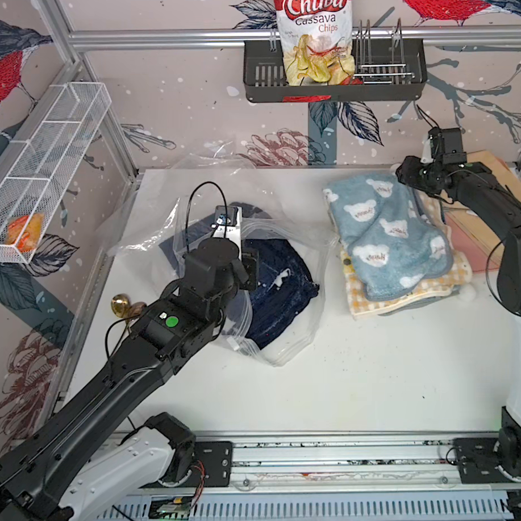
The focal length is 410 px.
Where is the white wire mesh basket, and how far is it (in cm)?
(11, 220), 71.4 cm
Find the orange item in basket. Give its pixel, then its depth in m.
(26, 231), 0.680 m
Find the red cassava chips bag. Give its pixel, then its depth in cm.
(312, 3), 83.1 cm
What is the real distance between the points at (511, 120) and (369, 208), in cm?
56.7
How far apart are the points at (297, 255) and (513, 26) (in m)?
0.736
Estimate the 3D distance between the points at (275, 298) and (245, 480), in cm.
34.6
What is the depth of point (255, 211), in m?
1.106
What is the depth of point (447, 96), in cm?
113.1
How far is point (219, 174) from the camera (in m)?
1.221
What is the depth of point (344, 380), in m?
0.854
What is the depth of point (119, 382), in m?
0.469
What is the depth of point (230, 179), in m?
1.211
